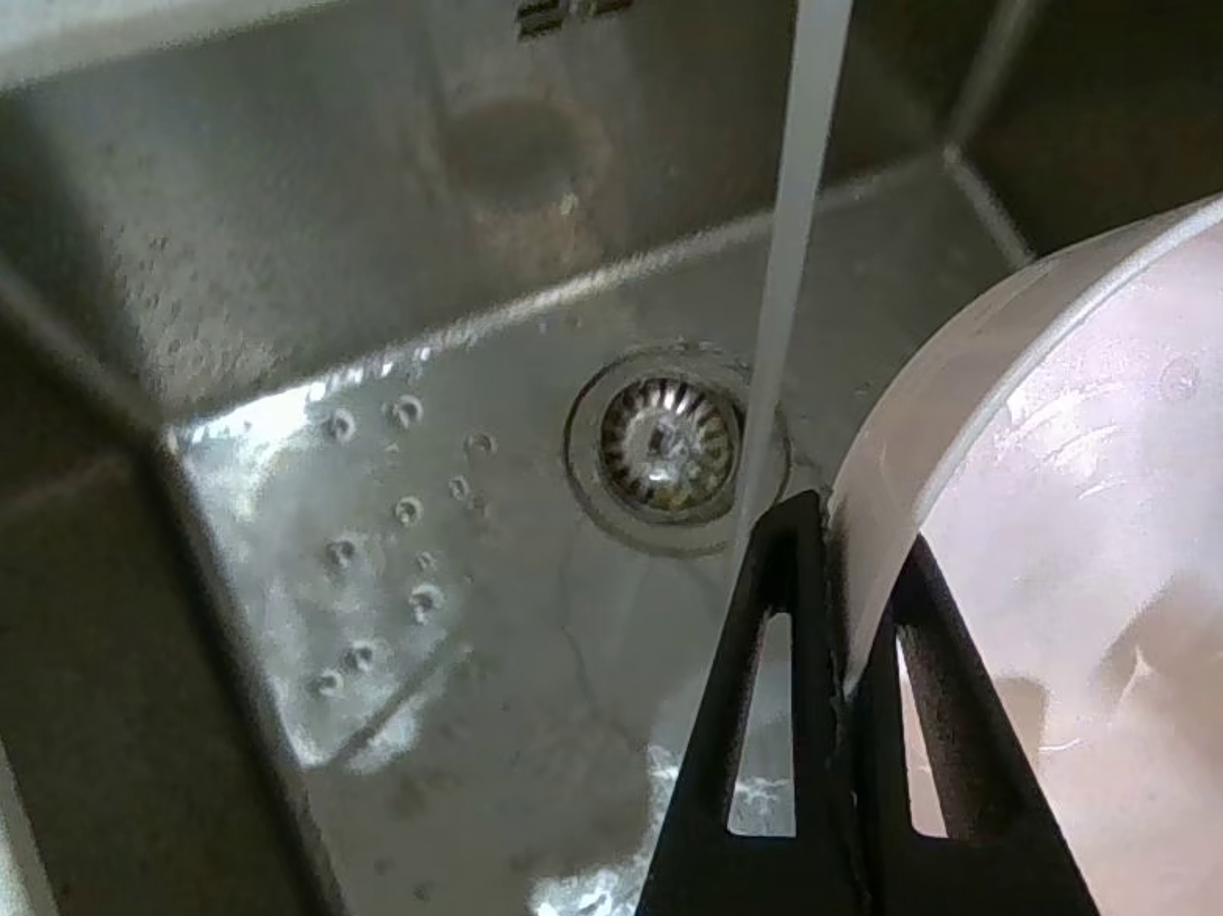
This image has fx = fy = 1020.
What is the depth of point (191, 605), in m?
0.46
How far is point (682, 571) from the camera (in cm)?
52.1
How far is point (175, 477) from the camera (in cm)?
49.7
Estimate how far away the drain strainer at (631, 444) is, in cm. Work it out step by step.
True size ≈ 9.3 cm
Endpoints: (567, 439), (741, 454)
Size in pixels = sqrt((741 - 567)^2 + (454 - 439)^2) = 175 px
Distance from the camera = focal length * true size / size in pixels = 1020 * 9.3 / 175 = 54.2 cm
